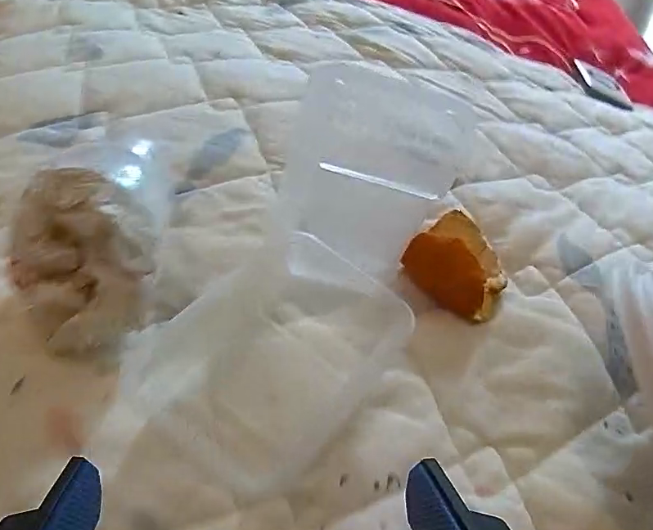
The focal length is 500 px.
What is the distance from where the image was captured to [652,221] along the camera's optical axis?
26.3cm

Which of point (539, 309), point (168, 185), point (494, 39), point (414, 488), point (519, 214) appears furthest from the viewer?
point (494, 39)

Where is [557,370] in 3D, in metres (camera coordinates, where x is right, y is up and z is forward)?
(0.095, -0.039, 0.187)

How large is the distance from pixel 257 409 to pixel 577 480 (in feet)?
0.395

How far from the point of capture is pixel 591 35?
58.6 cm

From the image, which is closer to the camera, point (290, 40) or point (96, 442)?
point (96, 442)

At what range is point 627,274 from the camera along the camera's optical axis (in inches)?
8.64

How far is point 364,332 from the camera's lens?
195mm

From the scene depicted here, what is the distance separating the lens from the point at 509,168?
29.4cm

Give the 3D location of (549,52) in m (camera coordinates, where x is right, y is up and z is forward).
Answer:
(0.267, 0.254, 0.519)

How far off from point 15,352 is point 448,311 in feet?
0.564

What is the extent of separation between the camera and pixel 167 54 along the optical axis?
0.342m

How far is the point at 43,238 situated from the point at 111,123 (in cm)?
14.1

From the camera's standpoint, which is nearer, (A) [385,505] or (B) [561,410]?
(A) [385,505]

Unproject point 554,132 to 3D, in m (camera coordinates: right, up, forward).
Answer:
(0.174, 0.103, 0.348)

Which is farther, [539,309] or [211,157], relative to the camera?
[211,157]

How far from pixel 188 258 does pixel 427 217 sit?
11.6 cm

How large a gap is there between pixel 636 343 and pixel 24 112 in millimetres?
352

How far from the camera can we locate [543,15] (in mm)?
593

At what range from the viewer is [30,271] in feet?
0.494

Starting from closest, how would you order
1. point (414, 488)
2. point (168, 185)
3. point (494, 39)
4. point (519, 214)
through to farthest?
point (414, 488)
point (168, 185)
point (519, 214)
point (494, 39)

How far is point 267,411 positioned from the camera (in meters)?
0.165

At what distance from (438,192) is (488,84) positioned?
7.58 inches
